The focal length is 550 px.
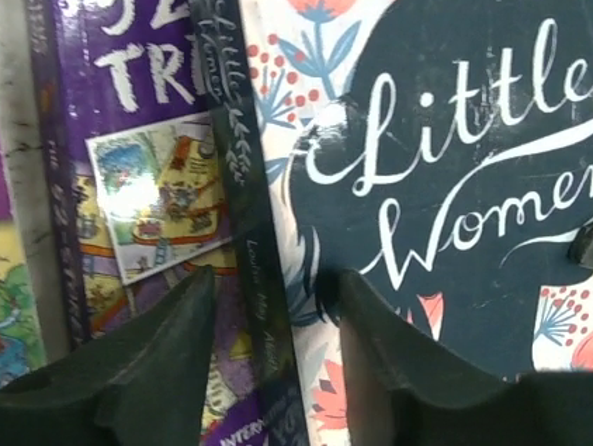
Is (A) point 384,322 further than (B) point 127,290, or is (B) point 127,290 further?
(B) point 127,290

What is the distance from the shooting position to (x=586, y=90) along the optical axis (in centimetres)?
15.7

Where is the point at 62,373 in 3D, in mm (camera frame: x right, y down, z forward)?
(-33, 21, 79)

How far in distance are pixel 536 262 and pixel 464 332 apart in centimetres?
3.2

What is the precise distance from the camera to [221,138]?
14.5 centimetres

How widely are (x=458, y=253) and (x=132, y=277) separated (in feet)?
0.299

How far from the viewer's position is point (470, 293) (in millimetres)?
165

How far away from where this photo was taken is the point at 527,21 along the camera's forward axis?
0.474ft

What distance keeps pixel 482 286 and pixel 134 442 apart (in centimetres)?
11.8

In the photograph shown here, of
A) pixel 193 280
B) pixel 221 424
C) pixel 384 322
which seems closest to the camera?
pixel 384 322

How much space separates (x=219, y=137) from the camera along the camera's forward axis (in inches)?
5.74

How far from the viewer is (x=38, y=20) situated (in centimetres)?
12.9

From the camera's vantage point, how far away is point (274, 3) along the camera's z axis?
4.67 inches

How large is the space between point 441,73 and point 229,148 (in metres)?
0.058

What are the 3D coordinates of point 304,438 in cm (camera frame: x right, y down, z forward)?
(0.2, 6.1, 15.7)

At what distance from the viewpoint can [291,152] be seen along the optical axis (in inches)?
5.13

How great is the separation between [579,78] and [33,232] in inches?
6.20

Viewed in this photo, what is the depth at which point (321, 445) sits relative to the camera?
158 millimetres

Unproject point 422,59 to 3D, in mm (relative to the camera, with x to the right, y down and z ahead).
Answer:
(32, -41, 138)

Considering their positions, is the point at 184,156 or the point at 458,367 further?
the point at 184,156

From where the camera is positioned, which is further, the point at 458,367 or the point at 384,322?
the point at 384,322

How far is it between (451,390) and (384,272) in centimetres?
8.1

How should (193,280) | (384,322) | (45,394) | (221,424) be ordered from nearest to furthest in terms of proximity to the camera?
1. (45,394)
2. (384,322)
3. (193,280)
4. (221,424)
